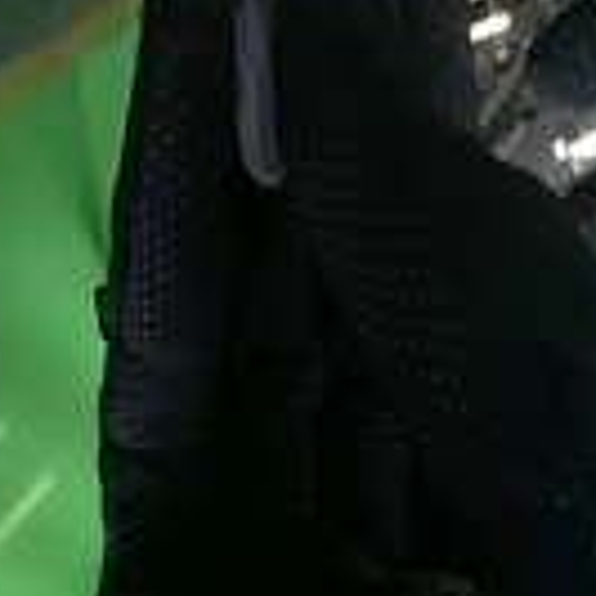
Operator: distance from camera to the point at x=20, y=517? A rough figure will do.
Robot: About 1.12 metres from the camera.
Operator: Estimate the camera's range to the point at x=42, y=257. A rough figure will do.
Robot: Close to 1.12 metres.
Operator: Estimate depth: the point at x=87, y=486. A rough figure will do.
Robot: Approximately 1.22 metres.
